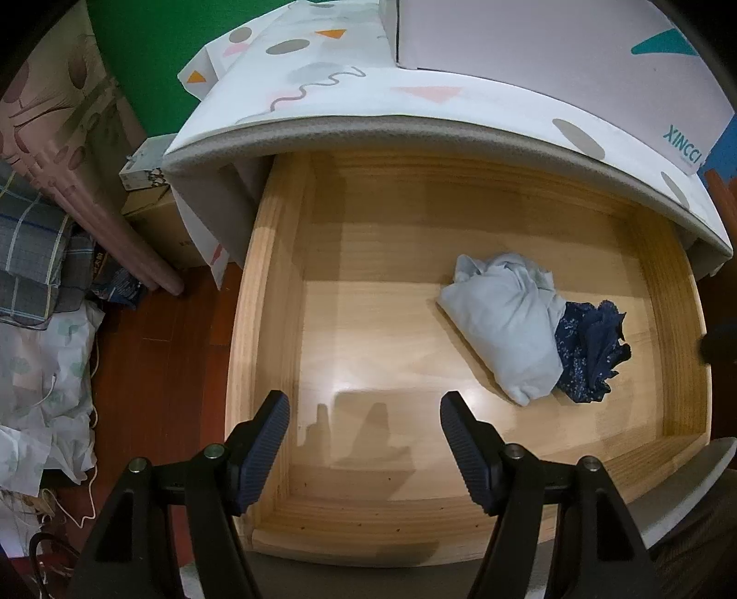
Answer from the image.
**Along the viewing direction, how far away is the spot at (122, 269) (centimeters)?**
Depth: 48 centimeters.

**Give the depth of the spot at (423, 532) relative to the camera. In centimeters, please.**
Roughly 11 centimeters from the viewpoint.

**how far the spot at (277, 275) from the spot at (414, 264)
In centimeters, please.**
It's about 11 centimeters.

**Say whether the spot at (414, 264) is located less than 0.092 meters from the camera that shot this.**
no

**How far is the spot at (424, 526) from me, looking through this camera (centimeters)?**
Looks like 12 centimeters.

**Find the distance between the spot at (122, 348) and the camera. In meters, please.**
0.53 meters from the camera.

